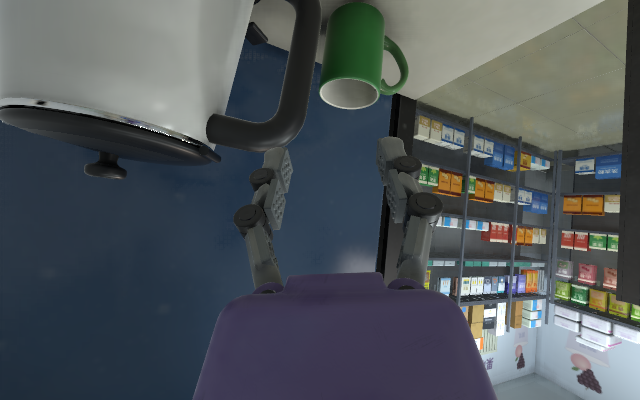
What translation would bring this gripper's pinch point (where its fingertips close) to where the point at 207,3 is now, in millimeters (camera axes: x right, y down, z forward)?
(-82, -112, 23)

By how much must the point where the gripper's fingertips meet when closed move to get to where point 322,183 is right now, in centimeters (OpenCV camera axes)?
(-0.3, -1.0, 27.9)

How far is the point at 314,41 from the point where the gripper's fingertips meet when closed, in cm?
12.5

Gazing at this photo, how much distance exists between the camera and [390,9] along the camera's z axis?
0.274 metres

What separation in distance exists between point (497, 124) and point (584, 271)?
2.092m

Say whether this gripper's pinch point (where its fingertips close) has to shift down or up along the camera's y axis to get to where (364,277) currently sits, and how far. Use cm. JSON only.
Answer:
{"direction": "down", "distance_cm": 4.1}

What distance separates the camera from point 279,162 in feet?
0.402

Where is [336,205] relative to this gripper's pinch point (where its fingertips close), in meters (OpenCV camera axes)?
(0.023, 0.029, 0.290)

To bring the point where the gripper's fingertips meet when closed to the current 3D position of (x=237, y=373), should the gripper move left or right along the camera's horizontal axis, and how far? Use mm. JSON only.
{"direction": "left", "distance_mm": 25}

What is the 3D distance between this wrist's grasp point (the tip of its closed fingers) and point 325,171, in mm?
283

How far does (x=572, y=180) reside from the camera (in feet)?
11.543

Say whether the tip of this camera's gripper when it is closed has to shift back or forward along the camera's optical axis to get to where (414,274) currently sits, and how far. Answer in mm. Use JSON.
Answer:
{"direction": "back", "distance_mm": 52}

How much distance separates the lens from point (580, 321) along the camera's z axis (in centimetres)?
276.6

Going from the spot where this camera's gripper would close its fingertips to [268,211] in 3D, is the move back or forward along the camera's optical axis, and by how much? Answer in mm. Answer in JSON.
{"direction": "back", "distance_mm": 27}

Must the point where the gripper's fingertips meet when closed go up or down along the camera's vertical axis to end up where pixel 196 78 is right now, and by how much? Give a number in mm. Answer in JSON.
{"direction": "up", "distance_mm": 63}

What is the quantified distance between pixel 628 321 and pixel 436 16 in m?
4.173

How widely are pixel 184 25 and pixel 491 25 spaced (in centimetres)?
34.4

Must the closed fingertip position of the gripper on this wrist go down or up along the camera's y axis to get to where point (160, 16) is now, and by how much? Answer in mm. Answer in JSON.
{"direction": "up", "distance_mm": 88}

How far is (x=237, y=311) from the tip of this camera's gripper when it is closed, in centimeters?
9.0

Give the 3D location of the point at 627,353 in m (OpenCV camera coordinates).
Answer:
(3.877, 1.936, 2.877)
